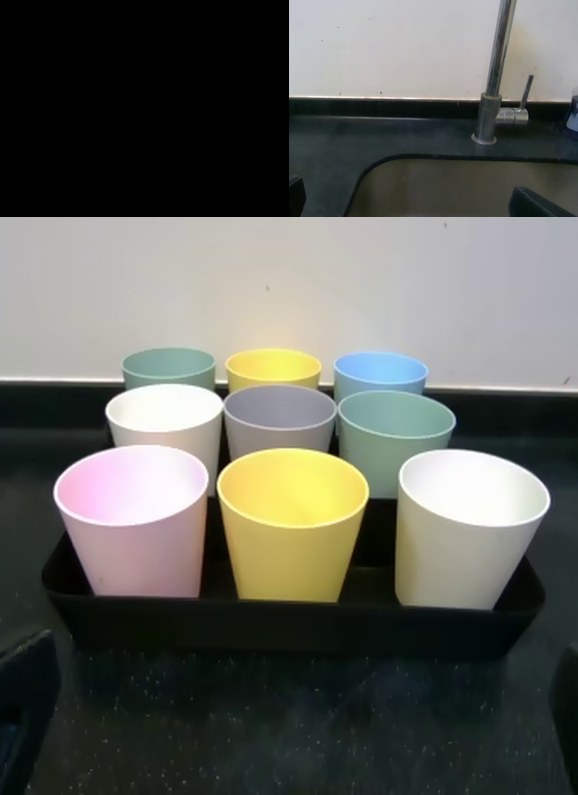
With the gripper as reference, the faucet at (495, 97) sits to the right.
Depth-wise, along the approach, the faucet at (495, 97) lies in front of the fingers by twenty-nine centimetres.
